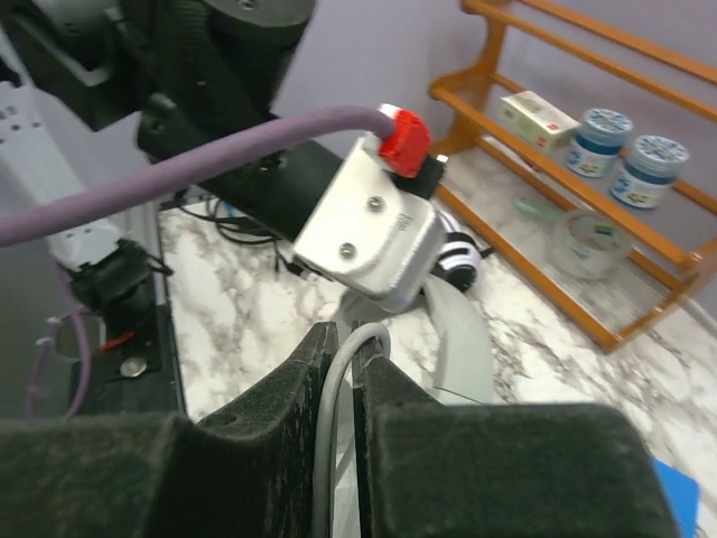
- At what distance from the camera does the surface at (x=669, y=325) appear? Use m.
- It's roughly 0.628m from the lens.
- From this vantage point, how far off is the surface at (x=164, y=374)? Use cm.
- About 56.6cm from the camera.
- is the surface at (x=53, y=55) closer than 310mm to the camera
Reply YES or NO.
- YES
